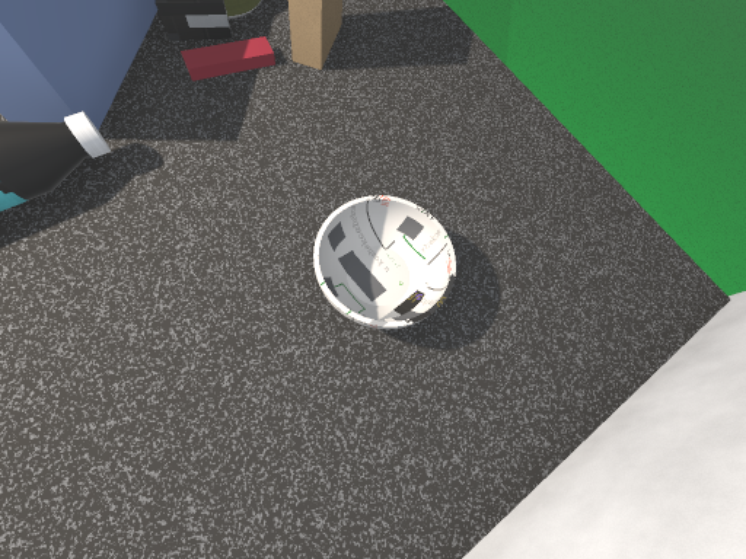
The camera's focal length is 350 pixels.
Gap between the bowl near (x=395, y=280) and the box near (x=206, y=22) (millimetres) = 242
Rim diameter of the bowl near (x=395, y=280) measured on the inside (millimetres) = 94
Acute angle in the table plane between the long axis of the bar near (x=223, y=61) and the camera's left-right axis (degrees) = 26
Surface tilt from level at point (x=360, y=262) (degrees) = 1
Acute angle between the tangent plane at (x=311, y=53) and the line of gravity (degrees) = 0
